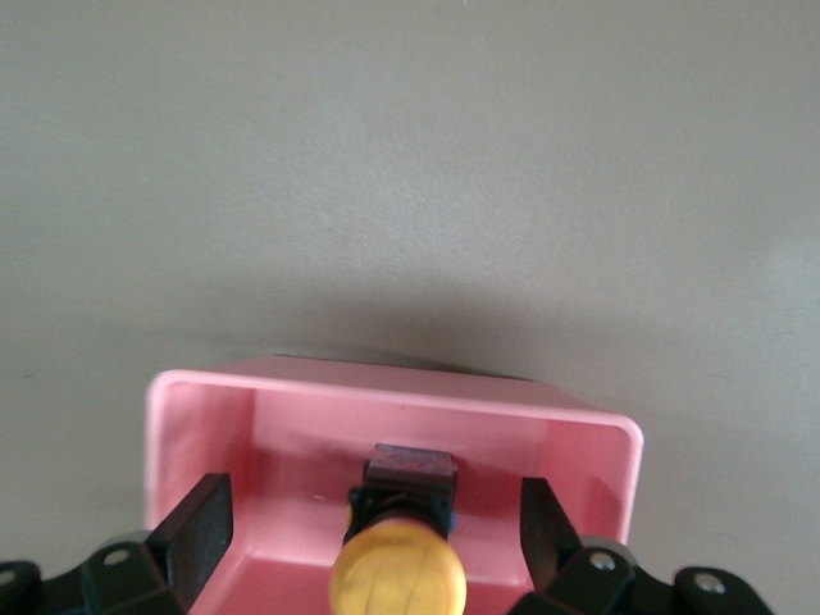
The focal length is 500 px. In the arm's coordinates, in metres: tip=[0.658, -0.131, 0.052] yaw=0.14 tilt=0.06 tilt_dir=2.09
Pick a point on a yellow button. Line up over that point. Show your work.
Yellow button: pixel (397, 566)
Spot straight below the gripper: (380, 489)
Gap right in the picture: about 0.007 m
Gap up in the picture: about -0.006 m
Picture right, in the arm's axes = (cos(yaw), sin(yaw)) = (cos(0.14), sin(0.14)) = (0.990, 0.140)
Picture up, in the arm's axes = (-sin(yaw), cos(yaw)) = (-0.140, 0.990)
Move = gap right * picture right + gap up * picture up = 0.007 * (0.990, 0.140) + (-0.006) * (-0.140, 0.990) = (0.008, -0.005) m
Goal = tip + move = (0.658, -0.131) + (0.008, -0.005) = (0.666, -0.136) m
Distance to move = sqrt(0.008^2 + (-0.005)^2) = 0.009 m
Already lined up (within 0.02 m)? 0.009 < 0.02, so yes
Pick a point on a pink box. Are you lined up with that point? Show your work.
Pink box: pixel (288, 423)
Spot straight below the gripper: (380, 489)
Gap right in the picture: about -0.044 m
Gap up in the picture: about 0.008 m
Picture right, in the arm's axes = (cos(yaw), sin(yaw)) = (cos(0.14), sin(0.14)) = (0.990, 0.140)
Picture up, in the arm's axes = (-sin(yaw), cos(yaw)) = (-0.140, 0.990)
Move = gap right * picture right + gap up * picture up = -0.044 * (0.990, 0.140) + 0.008 * (-0.140, 0.990) = (-0.045, 0.002) m
Goal = tip + move = (0.658, -0.131) + (-0.045, 0.002) = (0.613, -0.129) m
Distance to move = sqrt((-0.045)^2 + 0.002^2) = 0.045 m
Lined up (within 0.02 m)? 0.045 >= 0.02, so no
